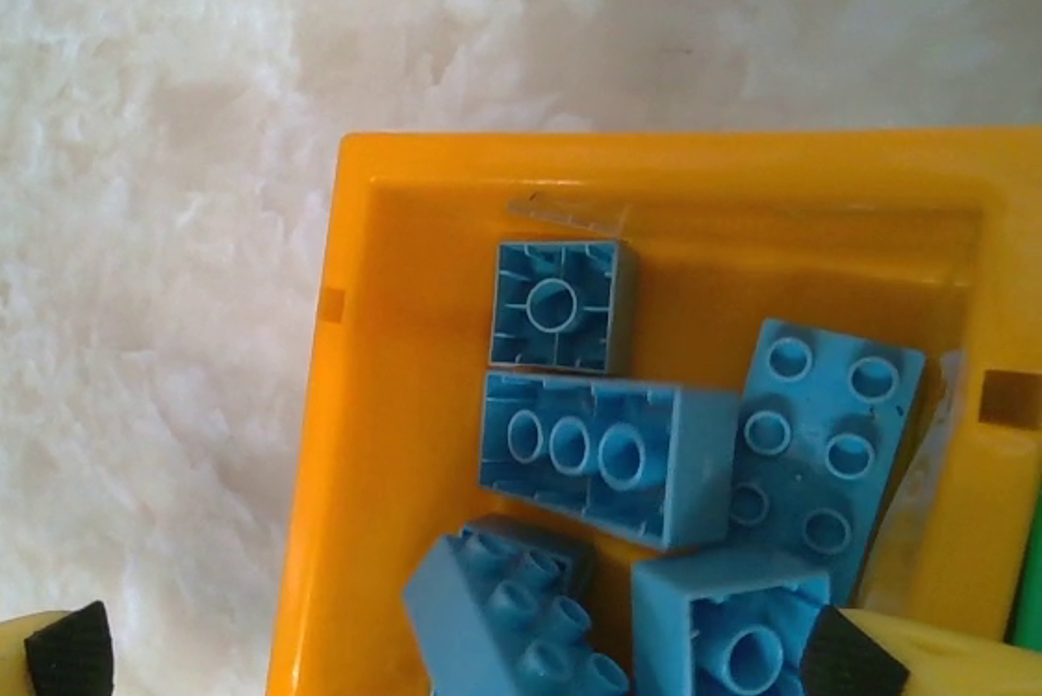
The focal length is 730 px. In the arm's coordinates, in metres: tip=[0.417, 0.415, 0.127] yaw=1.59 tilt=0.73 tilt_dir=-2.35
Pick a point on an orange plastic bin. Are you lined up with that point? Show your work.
Orange plastic bin: pixel (317, 477)
Going straight down, the gripper lands at: (680, 527)
Error right in the image ≈ -0.053 m
Error up in the image ≈ 0.017 m
Image right, in the arm's axes = (cos(yaw), sin(yaw)) = (cos(1.59), sin(1.59)) = (-0.019, 1.000)
Image up, in the arm's axes = (-sin(yaw), cos(yaw)) = (-1.000, -0.019)
Move = error right × image right + error up × image up = -0.053 × (-0.019, 1.000) + 0.017 × (-1.000, -0.019) = (-0.016, -0.053) m
Target = tip + move = (0.417, 0.415) + (-0.016, -0.053) = (0.401, 0.362) m
Length of the move = √((-0.016)² + (-0.053)²) = 0.055 m
Lined up (within 0.02 m)? 0.055 ≥ 0.02, so no
